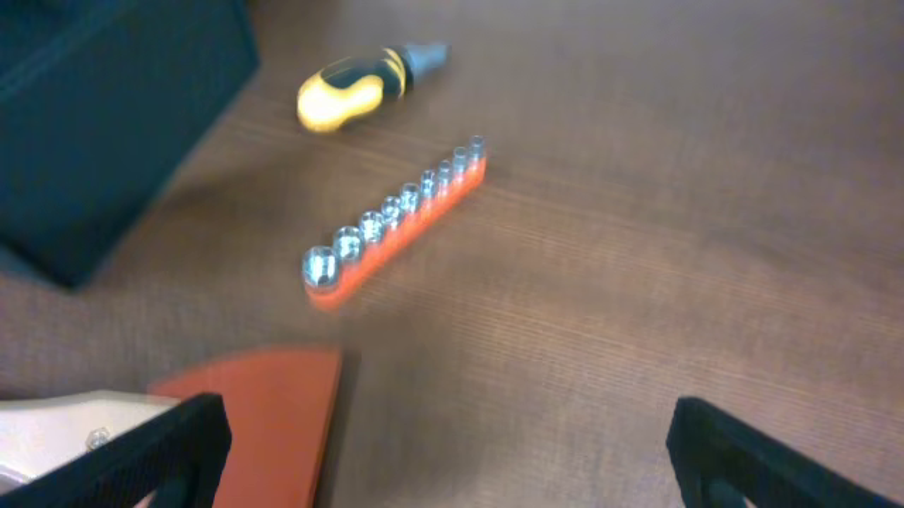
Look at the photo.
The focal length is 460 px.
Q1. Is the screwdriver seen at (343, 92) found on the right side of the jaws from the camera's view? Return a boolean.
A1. False

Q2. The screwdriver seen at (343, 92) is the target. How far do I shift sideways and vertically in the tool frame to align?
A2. Shift 5.9cm to the left and 4.7cm up.

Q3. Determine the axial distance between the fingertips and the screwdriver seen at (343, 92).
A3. 19.5cm in the pointing direction.

